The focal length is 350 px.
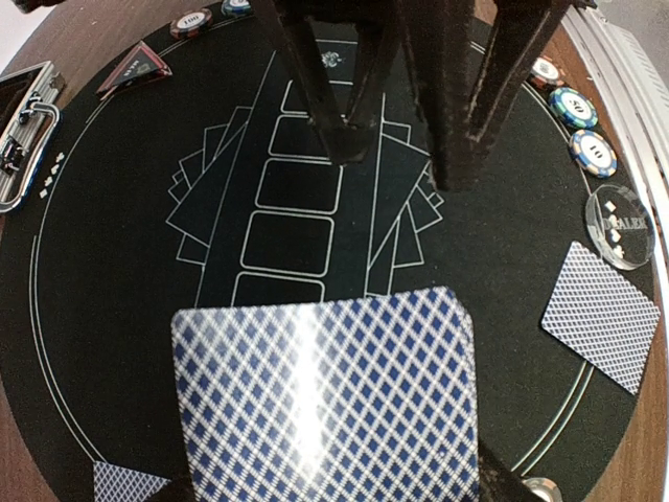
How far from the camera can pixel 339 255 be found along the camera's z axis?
0.18m

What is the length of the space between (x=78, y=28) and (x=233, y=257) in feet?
1.32

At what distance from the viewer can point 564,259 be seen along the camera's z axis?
0.18m

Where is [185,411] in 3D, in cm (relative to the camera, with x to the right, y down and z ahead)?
(-3.1, 2.9, 6.0)

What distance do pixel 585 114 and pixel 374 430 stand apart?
10.68 inches

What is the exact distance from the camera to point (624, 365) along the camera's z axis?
0.515 feet

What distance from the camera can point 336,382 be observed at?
6.7cm

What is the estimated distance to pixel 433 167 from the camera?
87mm

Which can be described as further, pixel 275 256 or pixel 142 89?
pixel 142 89

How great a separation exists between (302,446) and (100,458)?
165 mm

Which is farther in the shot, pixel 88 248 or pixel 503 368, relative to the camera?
pixel 88 248

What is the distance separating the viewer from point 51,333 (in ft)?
0.54

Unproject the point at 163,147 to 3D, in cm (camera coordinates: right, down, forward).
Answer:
(-12.0, -7.6, 20.6)

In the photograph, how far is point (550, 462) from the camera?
5.62 inches

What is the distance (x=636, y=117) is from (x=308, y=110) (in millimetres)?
314

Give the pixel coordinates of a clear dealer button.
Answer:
(619, 224)

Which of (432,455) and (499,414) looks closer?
(432,455)

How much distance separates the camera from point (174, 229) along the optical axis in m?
0.19
